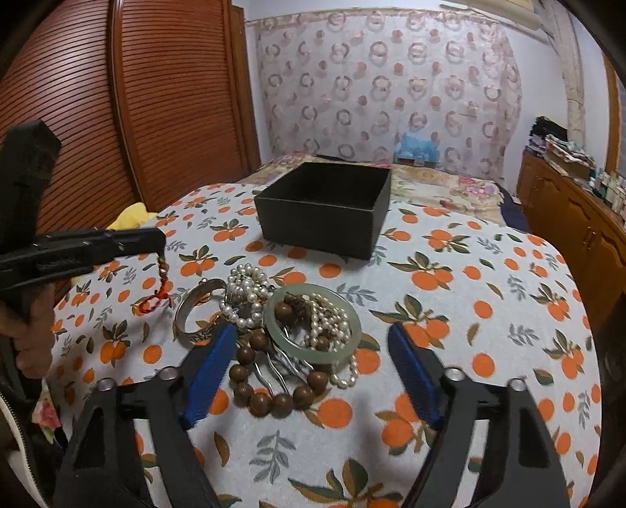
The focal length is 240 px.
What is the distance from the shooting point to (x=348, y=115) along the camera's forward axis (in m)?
1.78

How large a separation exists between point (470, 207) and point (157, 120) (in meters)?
1.41

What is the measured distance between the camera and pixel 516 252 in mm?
222

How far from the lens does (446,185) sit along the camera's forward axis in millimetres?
1094

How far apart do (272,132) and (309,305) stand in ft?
7.80

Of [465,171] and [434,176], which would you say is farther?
[465,171]

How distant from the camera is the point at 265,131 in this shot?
6.926ft

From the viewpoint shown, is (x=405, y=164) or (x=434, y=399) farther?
(x=405, y=164)

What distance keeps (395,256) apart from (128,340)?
0.29 metres

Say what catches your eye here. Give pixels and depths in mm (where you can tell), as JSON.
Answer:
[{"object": "silver bangle", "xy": [192, 313]}, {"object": "pale green jade bangle", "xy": [292, 344]}, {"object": "open black box", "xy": [325, 211], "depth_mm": 219}, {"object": "orange-print cloth", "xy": [470, 313], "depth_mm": 173}, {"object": "red string bracelet", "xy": [162, 292]}, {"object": "brown wooden bead bracelet", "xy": [270, 403]}]

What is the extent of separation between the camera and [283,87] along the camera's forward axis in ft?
5.81

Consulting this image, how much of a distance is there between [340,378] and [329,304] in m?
0.06

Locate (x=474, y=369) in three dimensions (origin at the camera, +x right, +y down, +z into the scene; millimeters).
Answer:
(120, 78, 135)

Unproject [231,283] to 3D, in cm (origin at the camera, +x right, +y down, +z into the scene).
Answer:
(-7.3, 1.8, 21.0)

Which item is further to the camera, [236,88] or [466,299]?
[236,88]

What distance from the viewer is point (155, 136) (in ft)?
2.41

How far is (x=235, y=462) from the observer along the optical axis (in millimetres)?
106

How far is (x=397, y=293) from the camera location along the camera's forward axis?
20.2 cm
